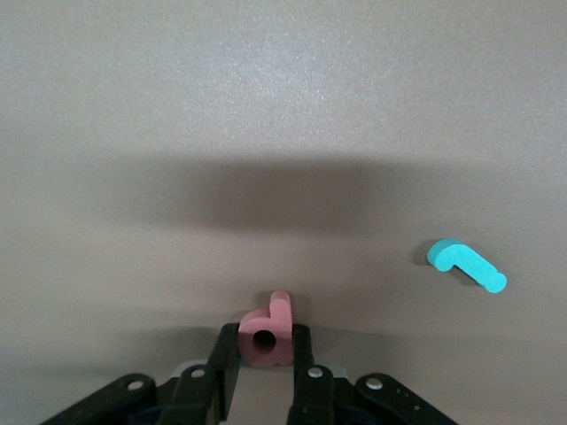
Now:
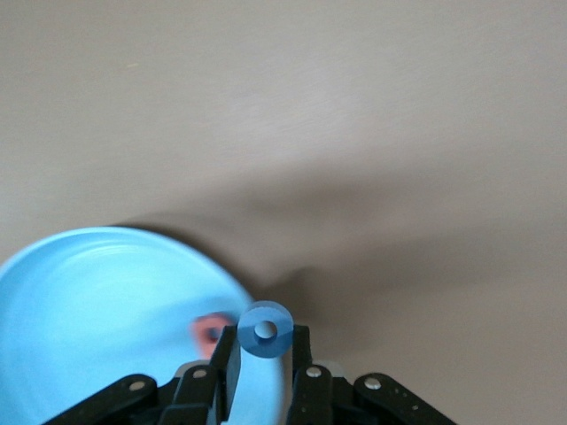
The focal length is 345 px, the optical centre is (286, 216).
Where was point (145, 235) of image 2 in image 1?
out of view
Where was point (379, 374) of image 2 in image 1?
on the gripper
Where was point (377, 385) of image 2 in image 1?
on the gripper
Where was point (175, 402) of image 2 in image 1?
on the gripper
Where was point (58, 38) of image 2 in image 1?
out of view
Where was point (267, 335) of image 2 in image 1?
moved
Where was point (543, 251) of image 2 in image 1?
[81, 330]
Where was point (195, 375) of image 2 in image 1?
on the gripper
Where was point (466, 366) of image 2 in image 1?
out of view
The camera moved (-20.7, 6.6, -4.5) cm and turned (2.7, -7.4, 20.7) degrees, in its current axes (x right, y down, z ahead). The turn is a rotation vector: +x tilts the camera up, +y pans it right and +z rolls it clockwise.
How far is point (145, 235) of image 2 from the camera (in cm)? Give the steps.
In image 1: out of view, so can't triangulate
Depth ≈ 19.4 cm
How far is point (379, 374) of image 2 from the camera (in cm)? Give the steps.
In image 1: it moves with the camera, so can't triangulate
Depth ≈ 11.1 cm
